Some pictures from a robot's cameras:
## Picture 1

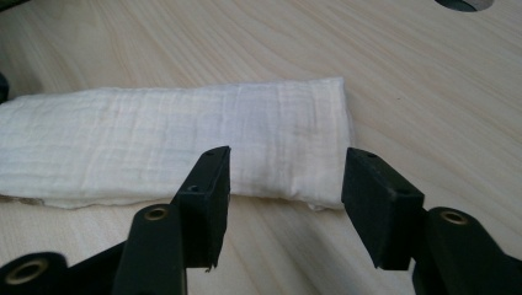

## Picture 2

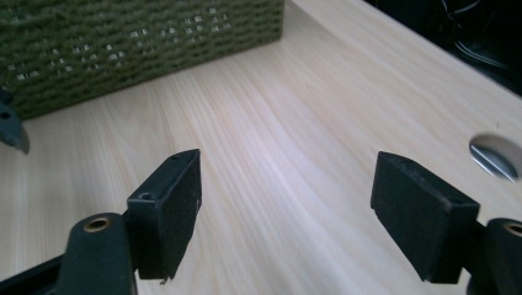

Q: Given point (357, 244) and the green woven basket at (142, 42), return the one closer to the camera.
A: Point (357, 244).
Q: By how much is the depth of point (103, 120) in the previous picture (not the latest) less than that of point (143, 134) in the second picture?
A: 9.1 cm.
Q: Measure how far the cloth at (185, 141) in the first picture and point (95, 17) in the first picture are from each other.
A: 17.0 cm.
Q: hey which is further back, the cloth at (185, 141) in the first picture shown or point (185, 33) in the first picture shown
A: Point (185, 33) in the first picture shown.
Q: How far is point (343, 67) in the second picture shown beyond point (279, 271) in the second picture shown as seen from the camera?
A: 12.2 cm.
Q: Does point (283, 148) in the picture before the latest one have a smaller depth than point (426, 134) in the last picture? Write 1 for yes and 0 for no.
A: 1
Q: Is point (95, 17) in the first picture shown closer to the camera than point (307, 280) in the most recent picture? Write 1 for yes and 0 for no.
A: 0
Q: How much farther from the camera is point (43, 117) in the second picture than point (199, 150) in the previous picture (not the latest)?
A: 11.8 cm.
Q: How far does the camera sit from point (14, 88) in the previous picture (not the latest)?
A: 20.0 cm.
